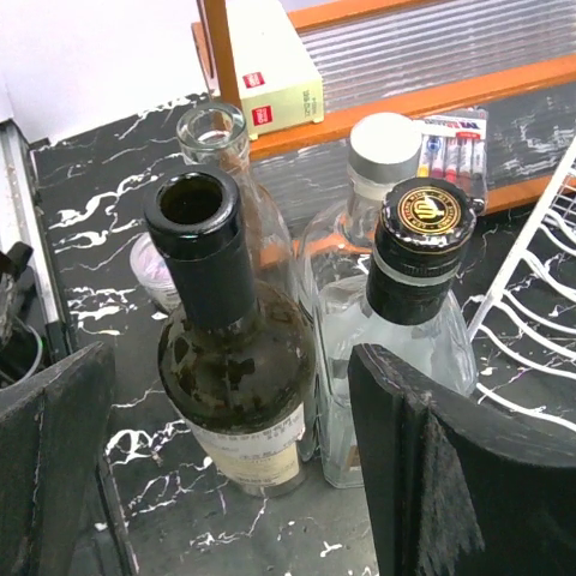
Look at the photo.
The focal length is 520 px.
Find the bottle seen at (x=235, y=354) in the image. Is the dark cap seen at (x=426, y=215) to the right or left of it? Right
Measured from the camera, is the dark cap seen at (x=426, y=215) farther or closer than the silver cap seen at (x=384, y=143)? Closer
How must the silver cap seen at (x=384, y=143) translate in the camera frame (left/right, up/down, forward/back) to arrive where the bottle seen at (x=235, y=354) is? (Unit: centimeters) Left: 6.6 cm / down: 9.3 cm / back: 2.6 cm
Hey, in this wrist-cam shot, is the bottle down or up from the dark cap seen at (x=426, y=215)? Down
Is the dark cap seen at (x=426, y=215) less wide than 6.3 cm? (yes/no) Yes
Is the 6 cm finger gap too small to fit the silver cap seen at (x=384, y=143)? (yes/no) No
